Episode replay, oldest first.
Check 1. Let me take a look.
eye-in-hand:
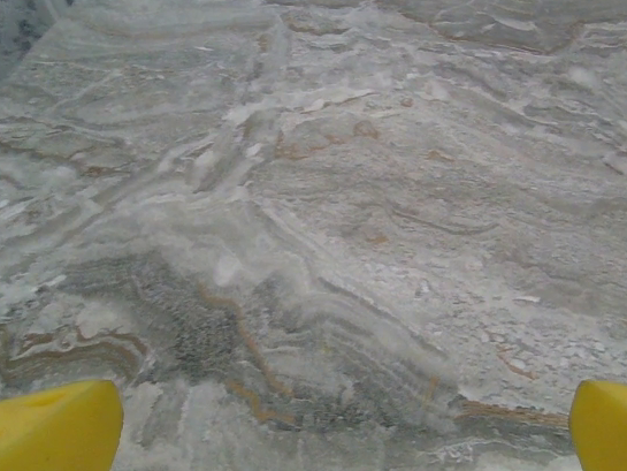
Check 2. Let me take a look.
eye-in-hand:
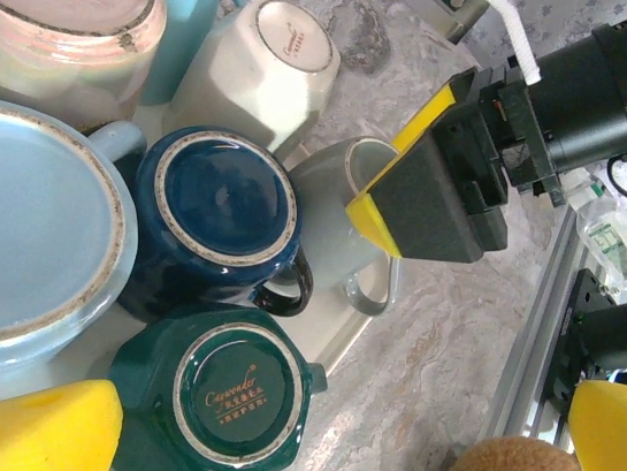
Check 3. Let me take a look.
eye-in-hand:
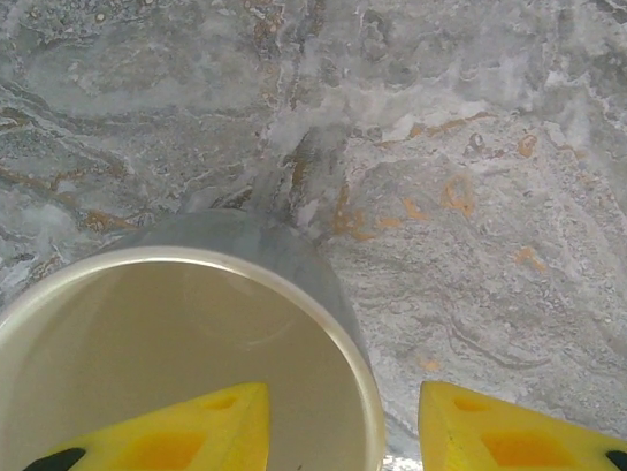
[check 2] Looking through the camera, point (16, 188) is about 17.1cm away.
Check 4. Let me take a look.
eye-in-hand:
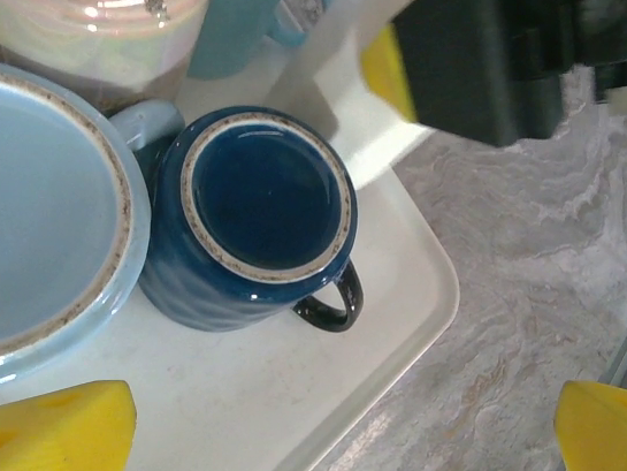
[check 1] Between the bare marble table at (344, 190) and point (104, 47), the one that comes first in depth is the bare marble table at (344, 190).
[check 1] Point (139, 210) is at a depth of 22.0cm.
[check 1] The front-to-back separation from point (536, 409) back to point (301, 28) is 16.9cm.
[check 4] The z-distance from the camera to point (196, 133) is 17.2cm.
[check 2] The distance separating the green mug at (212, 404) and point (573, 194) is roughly 57.2cm.
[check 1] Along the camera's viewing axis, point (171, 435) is 15.4cm out.
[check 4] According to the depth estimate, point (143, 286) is 21.9cm from the camera.
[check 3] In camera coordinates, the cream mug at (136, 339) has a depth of 13.9cm.
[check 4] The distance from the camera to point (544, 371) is 33.5cm.
